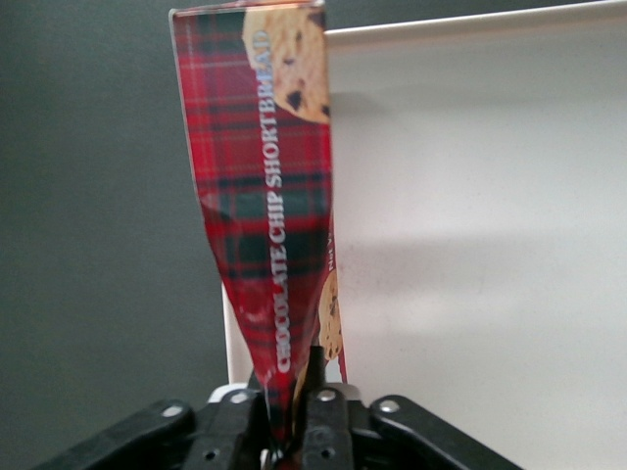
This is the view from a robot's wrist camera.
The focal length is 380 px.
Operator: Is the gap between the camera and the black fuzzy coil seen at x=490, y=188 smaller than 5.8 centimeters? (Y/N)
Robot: Not in view
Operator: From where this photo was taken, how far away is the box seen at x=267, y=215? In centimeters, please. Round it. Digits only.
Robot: 9
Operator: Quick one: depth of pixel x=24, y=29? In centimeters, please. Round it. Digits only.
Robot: 24
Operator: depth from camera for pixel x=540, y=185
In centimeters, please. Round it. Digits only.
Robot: 21
